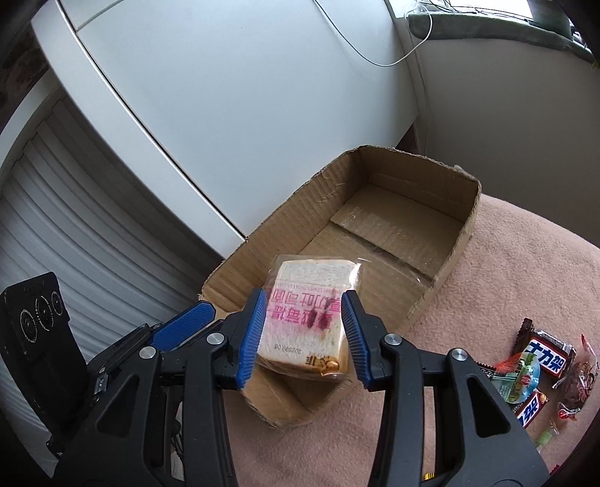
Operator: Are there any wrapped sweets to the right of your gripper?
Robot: Yes, there are.
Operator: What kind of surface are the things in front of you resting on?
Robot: A soft pink fabric surface
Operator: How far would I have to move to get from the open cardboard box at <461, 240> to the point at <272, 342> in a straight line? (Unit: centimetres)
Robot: Around 16.8 centimetres, point to point.
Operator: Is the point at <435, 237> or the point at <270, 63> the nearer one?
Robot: Should be the point at <435, 237>.
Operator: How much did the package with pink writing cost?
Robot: I can't tell its price from the photo.
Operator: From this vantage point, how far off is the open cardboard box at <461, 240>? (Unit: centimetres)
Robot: Around 14.0 centimetres.
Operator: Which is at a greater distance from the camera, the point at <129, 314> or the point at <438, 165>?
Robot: The point at <129, 314>.
